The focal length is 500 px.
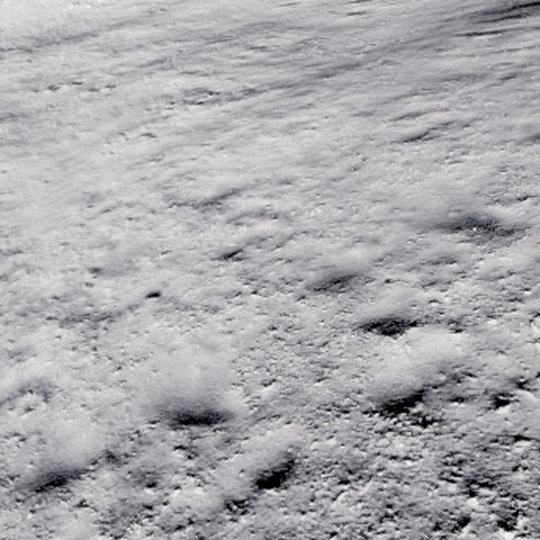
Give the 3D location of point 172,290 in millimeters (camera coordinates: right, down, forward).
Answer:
(-1572, 271, 8224)

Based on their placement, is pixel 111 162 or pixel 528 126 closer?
pixel 528 126

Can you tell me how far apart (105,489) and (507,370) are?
13.9 feet

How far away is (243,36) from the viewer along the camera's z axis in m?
21.7

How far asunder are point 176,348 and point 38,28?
38.7m

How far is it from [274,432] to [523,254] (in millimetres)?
3507

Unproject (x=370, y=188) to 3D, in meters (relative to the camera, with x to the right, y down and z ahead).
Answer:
(1.70, -1.43, 8.48)

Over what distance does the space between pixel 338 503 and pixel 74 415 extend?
3804 mm

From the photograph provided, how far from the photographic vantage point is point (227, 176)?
426 inches

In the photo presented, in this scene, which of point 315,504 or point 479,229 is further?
point 479,229

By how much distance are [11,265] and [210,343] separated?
6579 millimetres

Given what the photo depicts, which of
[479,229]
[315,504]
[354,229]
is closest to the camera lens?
[315,504]

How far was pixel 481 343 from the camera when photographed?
209 inches

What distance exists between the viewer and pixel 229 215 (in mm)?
9523

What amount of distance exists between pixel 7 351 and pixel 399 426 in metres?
6.73

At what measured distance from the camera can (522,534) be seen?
3.93m

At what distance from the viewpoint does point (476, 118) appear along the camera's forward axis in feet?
29.7

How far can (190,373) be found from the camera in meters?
6.57

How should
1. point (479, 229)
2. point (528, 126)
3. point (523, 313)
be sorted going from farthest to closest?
1. point (528, 126)
2. point (479, 229)
3. point (523, 313)

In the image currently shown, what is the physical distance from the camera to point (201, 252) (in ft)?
29.0

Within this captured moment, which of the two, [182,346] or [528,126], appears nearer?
[182,346]

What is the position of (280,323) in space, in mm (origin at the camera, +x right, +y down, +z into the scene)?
(132, 627, 6655)

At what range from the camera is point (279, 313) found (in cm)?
681
